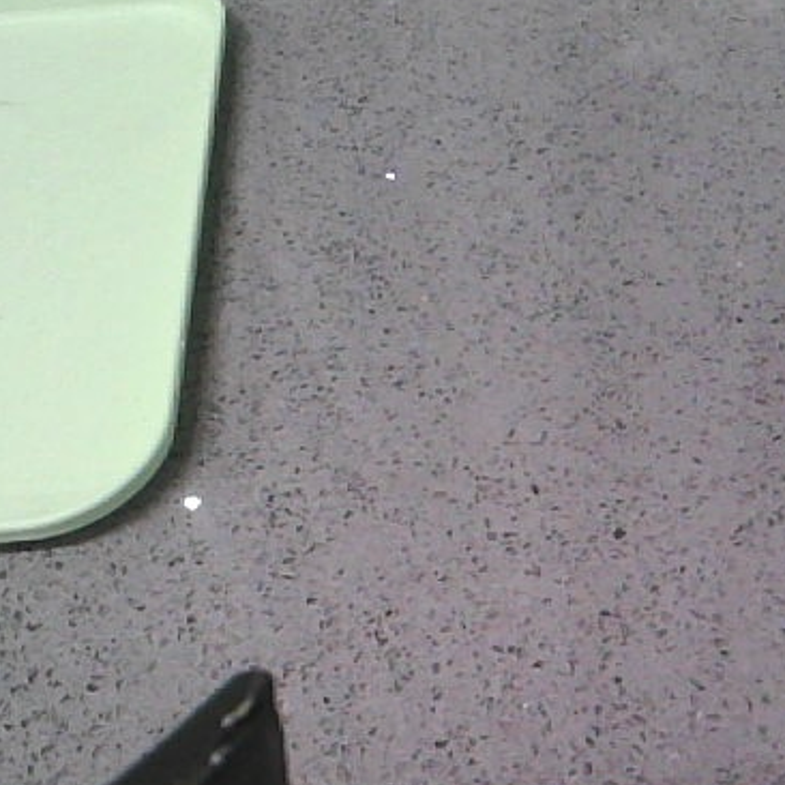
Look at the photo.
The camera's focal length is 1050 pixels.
the tray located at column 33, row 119 left-right relation to gripper ... Left
Up/down to aim the gripper at the tray (camera frame) ... Up
the tray along-axis offset from the jaw tips ... 31.0 centimetres
